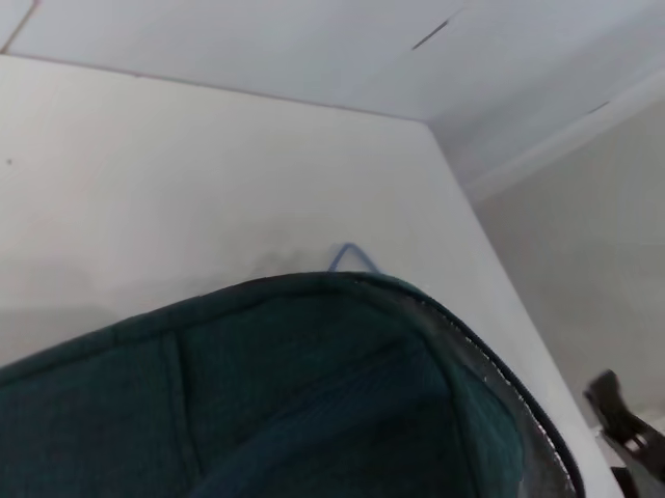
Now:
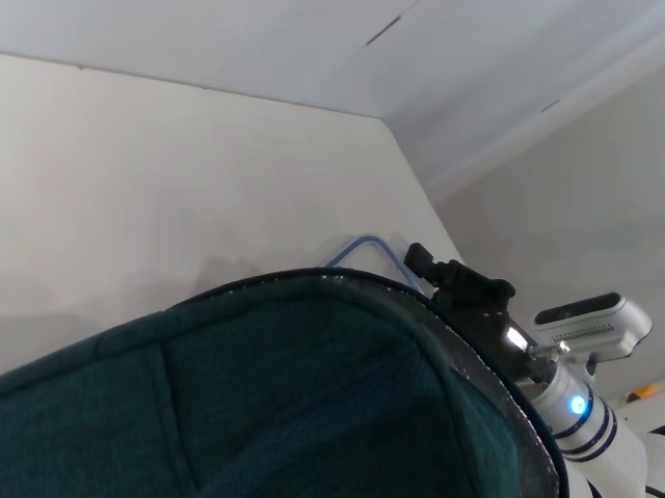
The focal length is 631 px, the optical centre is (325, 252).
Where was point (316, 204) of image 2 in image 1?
[357, 208]
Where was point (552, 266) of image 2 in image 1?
[596, 271]
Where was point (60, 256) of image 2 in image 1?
[115, 257]
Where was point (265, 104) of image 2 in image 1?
[310, 108]
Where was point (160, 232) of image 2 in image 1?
[207, 235]
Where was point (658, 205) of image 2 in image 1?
out of view
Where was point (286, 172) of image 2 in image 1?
[329, 176]
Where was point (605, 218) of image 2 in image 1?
[652, 223]
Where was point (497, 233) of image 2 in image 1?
[539, 237]
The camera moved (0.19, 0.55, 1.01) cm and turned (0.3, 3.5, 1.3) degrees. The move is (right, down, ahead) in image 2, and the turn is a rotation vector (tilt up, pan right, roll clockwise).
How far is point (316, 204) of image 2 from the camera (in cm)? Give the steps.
In image 1: (357, 208)
Lens distortion: small
With the camera's turn undone = (357, 208) rotated by (-0.3, -3.5, -1.3) degrees = (317, 211)
Disparity in y = 211 − 204 = 7 px, too small to triangulate
Depth ≈ 62.5 cm
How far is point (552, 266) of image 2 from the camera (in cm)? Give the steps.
In image 1: (596, 271)
Lens distortion: small
With the camera's turn undone = (596, 271) rotated by (-0.3, -3.5, -1.3) degrees = (552, 268)
Disparity in y = 268 − 266 = 2 px, too small to triangulate
Depth ≈ 150.7 cm
